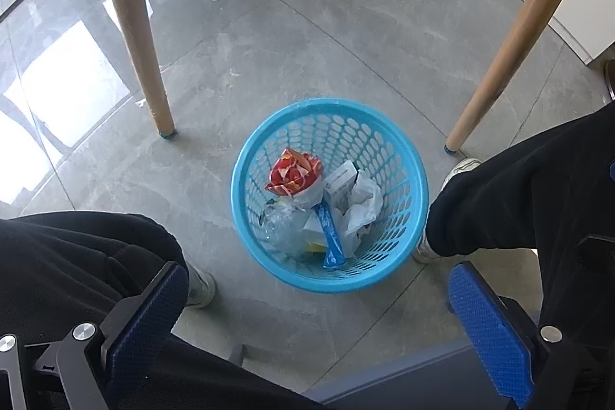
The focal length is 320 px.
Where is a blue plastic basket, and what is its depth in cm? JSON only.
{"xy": [334, 129], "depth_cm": 52.4}
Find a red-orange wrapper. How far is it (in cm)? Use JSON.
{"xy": [296, 172], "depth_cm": 52.1}
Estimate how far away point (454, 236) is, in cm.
53.6
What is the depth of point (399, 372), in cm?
19.3
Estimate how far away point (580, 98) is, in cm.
88.7
